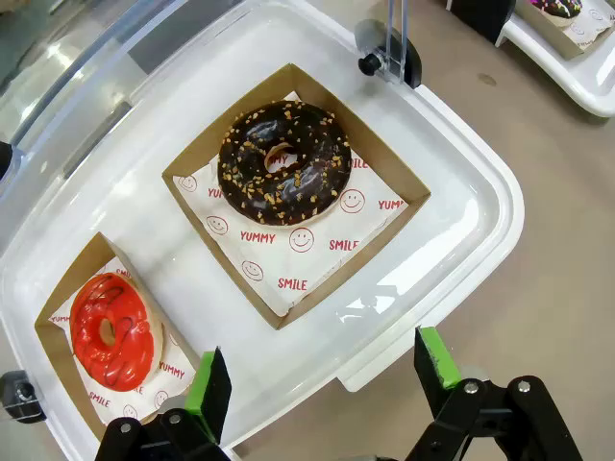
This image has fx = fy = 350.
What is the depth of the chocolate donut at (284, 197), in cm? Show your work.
Physical span ~ 8.8 cm
Edges: (218, 163), (351, 163)
Span in pixels = 351 - 218 = 133 px
Depth = focal length * physical span / span in pixels = 350 * 8.8 / 133 = 23.2 cm
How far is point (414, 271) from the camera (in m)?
0.23
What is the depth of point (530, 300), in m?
0.22
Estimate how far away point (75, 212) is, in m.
0.29
